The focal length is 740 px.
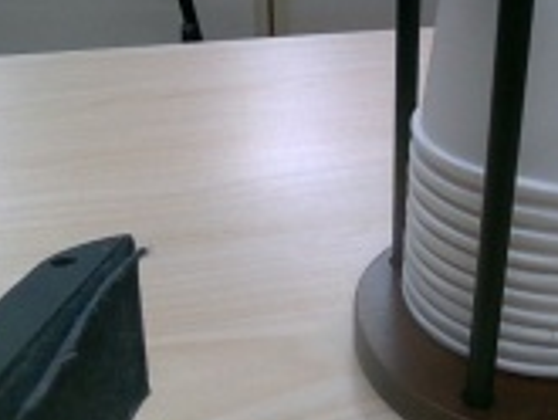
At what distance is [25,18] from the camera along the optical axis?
4.951 ft

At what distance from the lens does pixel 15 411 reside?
67 millimetres

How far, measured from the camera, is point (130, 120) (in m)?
0.388

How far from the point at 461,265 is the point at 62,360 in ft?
0.410

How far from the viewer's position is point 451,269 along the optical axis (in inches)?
7.21

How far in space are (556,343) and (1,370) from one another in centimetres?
14.3

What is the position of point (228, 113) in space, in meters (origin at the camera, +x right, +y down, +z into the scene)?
(-0.026, -0.051, 0.392)

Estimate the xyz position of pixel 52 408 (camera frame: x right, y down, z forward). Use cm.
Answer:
(-2.2, 1.9, 7.3)

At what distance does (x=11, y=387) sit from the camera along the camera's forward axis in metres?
0.067

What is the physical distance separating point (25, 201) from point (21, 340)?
249mm

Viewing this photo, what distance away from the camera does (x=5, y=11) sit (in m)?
1.494

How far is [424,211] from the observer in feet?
0.619

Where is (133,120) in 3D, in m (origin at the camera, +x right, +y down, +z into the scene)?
(-0.074, -0.046, 0.388)

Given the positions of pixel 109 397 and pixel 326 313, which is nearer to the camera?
pixel 109 397

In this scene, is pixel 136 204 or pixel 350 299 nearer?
pixel 350 299

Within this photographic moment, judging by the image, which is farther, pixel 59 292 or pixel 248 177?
pixel 248 177

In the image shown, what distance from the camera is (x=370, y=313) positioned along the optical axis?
0.687 ft

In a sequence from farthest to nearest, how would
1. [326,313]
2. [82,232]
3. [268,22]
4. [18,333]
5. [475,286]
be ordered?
[268,22] → [82,232] → [326,313] → [475,286] → [18,333]

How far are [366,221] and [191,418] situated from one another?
0.118 m

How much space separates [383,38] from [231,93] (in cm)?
15.3

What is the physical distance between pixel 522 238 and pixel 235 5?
1.501 meters

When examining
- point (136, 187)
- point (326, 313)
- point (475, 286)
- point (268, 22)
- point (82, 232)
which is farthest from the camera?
point (268, 22)

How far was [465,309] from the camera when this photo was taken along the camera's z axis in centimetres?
18.3
